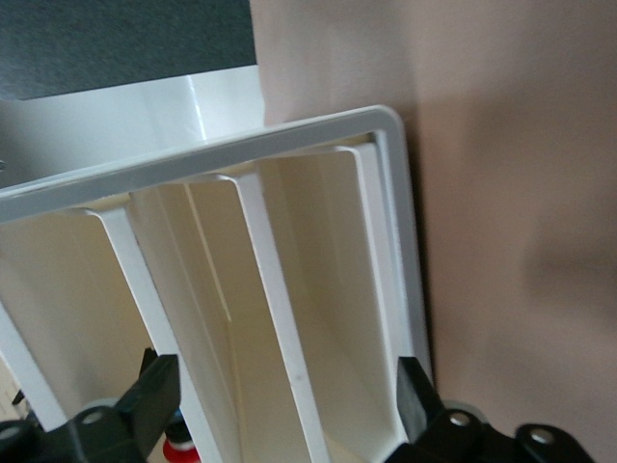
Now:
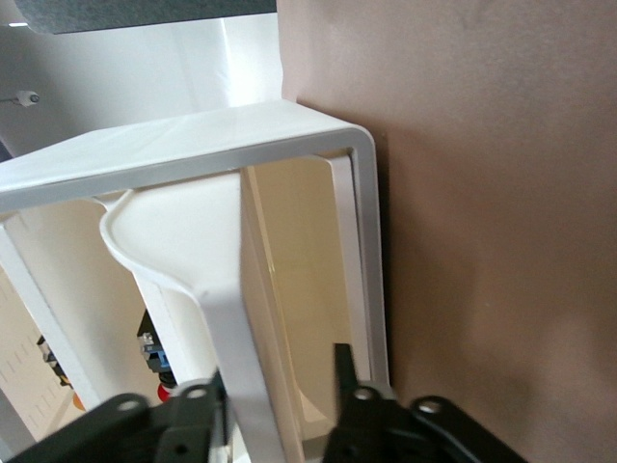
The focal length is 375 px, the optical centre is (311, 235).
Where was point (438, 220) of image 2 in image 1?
[501, 186]
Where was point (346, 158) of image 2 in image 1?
[370, 145]
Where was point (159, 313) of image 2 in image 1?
[167, 346]
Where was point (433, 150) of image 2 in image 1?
[487, 108]
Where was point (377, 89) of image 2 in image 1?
[396, 70]
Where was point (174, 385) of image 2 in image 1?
[185, 439]
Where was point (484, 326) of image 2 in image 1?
[594, 295]
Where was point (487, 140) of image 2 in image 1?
[579, 61]
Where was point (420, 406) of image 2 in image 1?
on the gripper
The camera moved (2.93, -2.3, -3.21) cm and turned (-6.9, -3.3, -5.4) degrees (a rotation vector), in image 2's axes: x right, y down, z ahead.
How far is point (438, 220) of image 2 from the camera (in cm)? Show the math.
Same point in image 1: (501, 186)
Lens distortion: small
With the camera's turn undone = (501, 186) rotated by (6.9, 3.3, 5.4) degrees = (540, 157)
Disparity in x = 540 - 438 = 102 px
Pixels from centre = 540 - 311 = 229 px
Depth = (focal length * move right - pixels from centre * move ahead) / disparity = (375 * 2.93 - 229 * (-3.21)) / 102 = (1098.75 - (-735.09)) / 102 = 1833.84 / 102 = 18.0 cm
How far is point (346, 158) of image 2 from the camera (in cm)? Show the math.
Same point in image 1: (370, 145)
Lens distortion: small
With the camera's turn undone = (370, 145) rotated by (6.9, 3.3, 5.4) degrees = (406, 102)
Disparity in x = 406 - 346 = 60 px
Pixels from centre = 406 - 311 = 95 px
Depth = (focal length * move right - pixels from centre * move ahead) / disparity = (375 * 2.93 - 95 * (-3.21)) / 60 = (1098.75 - (-304.95)) / 60 = 1403.7 / 60 = 23.4 cm
